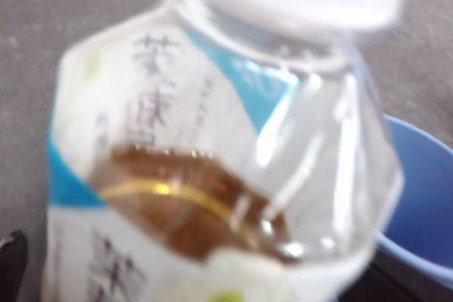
You point straight at the bottle after moving 17 millimetres right and 6 millimetres up.
The forward offset of the bottle from the gripper's fingertips along the gripper's pointing direction is 36 millimetres.
